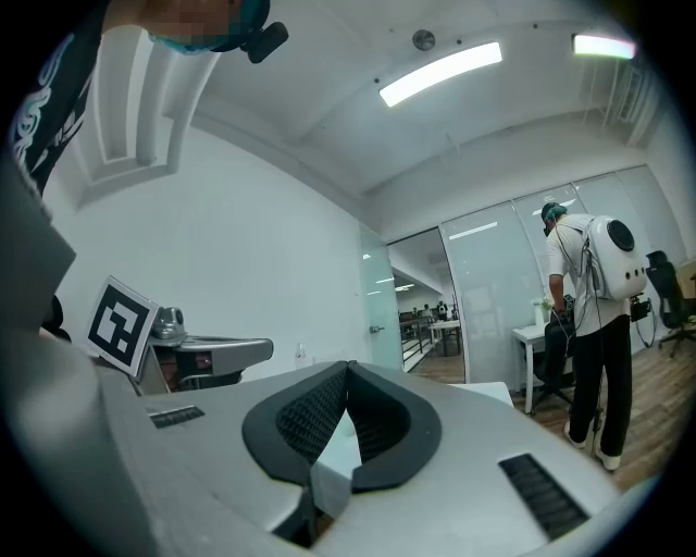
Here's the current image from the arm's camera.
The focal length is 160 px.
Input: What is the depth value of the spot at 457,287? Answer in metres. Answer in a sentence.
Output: The spot at 457,287 appears at a camera distance of 1.896 m.
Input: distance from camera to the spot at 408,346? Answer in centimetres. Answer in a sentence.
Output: In camera coordinates, the spot at 408,346 has a depth of 394.4 cm.
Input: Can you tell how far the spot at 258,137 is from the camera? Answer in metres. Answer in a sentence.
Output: The spot at 258,137 is at a depth of 1.341 m.
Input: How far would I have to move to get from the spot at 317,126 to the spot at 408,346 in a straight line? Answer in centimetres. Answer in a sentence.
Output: The real-world distance between the spot at 317,126 and the spot at 408,346 is approximately 478.2 cm.
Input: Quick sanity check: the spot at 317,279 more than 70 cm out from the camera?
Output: yes
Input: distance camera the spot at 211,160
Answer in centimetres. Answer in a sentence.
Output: Looking through the camera, the spot at 211,160 is about 85.3 cm away.
